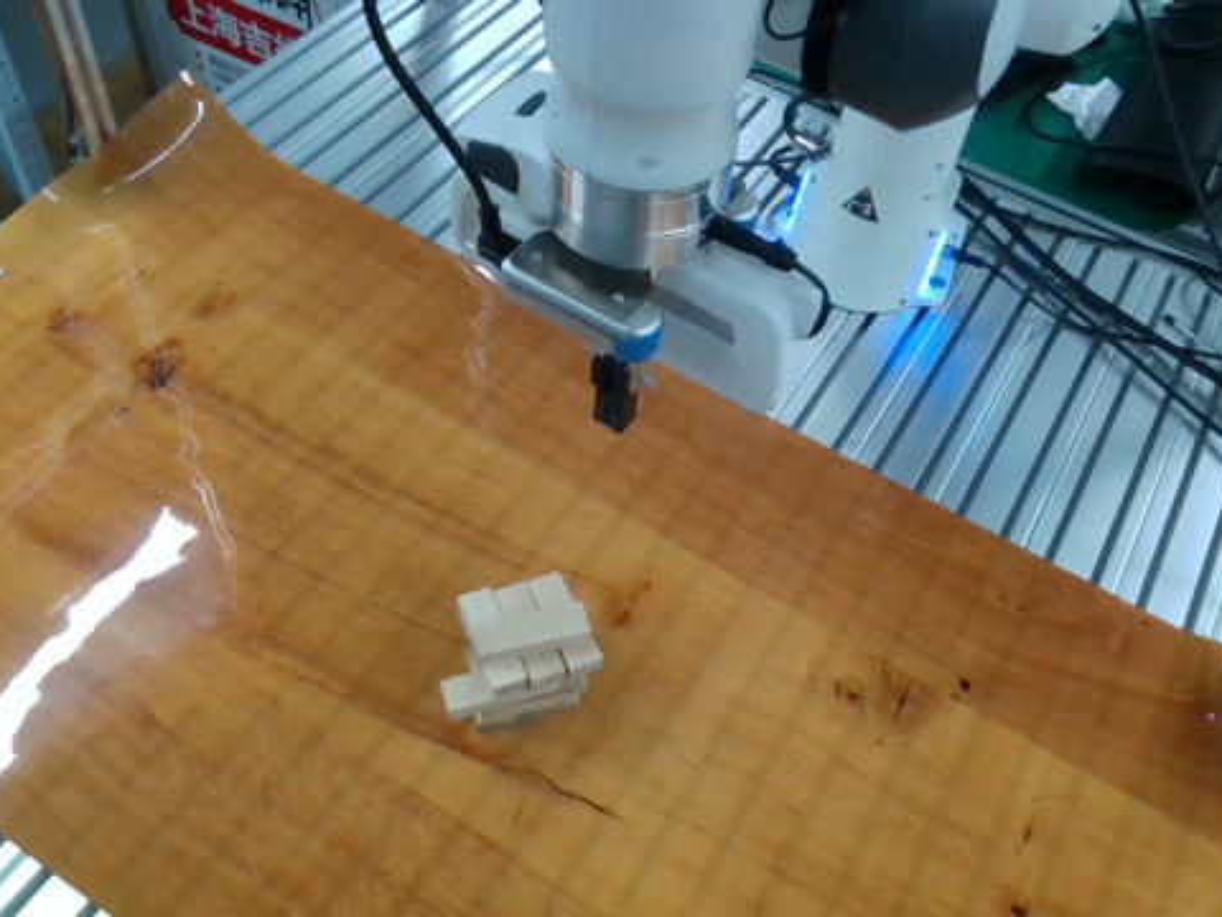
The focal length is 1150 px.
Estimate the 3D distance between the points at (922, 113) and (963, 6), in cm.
5.0
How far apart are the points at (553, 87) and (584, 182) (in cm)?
4.1
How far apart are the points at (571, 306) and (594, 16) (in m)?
0.193
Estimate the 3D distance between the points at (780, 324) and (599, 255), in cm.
8.9
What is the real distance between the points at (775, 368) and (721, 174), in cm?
9.7
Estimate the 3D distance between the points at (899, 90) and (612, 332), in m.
0.195
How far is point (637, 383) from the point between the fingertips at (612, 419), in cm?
4.8
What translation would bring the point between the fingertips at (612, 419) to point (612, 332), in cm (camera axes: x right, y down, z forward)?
0.6, -4.2, -8.8
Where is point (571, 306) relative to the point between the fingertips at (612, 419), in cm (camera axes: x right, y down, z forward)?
-1.6, -5.6, -8.4
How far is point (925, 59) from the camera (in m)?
0.468
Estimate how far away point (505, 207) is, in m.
0.560
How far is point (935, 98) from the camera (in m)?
0.484
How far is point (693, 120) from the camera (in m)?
0.468
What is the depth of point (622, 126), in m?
0.467
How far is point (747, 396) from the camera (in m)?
0.573
